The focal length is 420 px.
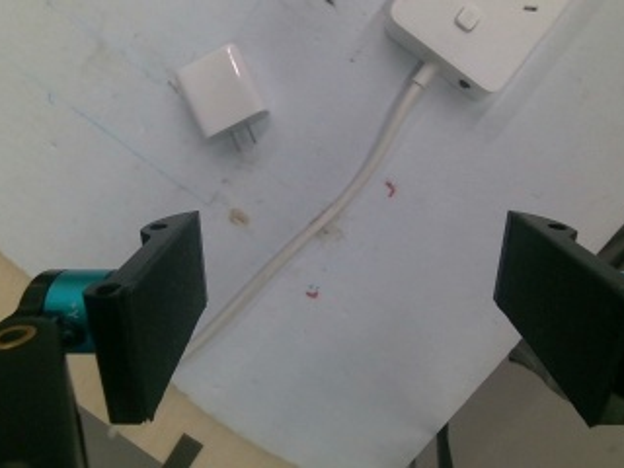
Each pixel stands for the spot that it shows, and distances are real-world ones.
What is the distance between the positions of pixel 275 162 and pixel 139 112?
10.6 cm

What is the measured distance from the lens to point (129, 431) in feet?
1.136

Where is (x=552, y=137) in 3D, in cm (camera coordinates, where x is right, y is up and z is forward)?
(16.7, 6.7, 29.1)

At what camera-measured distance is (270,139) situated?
1.000 feet

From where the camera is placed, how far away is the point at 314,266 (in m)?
0.315

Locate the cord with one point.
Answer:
[330,207]

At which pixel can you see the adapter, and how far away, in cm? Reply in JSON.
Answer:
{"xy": [223, 90], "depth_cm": 27.6}

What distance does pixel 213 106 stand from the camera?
0.278 m

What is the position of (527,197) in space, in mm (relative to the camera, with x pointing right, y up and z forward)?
(153, 26, 298)

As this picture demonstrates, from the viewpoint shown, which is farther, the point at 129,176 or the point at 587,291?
the point at 129,176

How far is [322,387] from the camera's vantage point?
1.077 ft

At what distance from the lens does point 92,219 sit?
0.322 meters

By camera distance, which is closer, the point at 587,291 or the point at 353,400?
the point at 587,291

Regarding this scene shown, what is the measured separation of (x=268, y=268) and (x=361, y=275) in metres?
0.070

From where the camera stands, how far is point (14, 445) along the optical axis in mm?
46

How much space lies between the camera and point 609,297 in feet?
0.236

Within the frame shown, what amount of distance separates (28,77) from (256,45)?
171mm

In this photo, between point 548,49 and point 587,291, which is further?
point 548,49

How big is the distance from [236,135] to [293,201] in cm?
6.3
